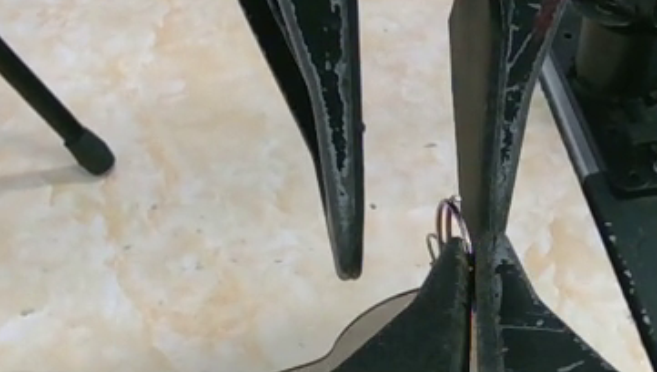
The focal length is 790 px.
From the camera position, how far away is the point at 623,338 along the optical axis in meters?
0.388

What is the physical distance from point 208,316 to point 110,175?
0.397 feet

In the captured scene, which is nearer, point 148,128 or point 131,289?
point 131,289

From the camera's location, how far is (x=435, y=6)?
59.5cm

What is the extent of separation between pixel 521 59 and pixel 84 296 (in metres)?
0.338

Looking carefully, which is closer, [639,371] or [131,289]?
[639,371]

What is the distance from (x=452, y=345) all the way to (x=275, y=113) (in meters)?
0.433

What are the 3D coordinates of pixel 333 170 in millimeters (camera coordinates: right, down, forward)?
(2, -3, 152)

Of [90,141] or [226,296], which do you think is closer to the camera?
[226,296]

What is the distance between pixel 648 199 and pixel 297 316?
215 mm

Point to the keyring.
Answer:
(446, 230)

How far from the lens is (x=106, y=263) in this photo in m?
0.445

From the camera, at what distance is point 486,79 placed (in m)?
0.147

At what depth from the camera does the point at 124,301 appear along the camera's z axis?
16.79 inches

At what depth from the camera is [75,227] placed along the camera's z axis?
464 mm

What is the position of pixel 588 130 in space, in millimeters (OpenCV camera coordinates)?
(166, -35, 482)

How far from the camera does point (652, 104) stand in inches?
19.02

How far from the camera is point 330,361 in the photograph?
392 millimetres
